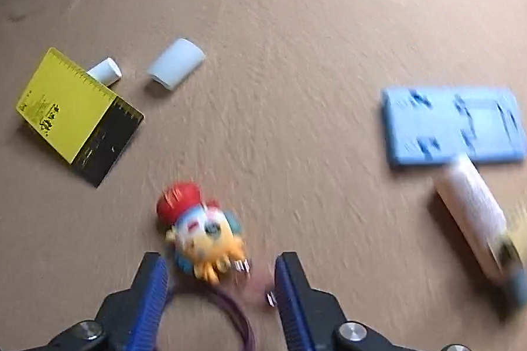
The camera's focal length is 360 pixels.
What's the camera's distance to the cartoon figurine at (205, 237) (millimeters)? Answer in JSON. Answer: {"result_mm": 153}
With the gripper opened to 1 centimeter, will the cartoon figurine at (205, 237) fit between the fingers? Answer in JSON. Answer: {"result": false}
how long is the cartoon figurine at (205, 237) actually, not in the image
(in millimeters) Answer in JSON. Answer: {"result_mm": 48}
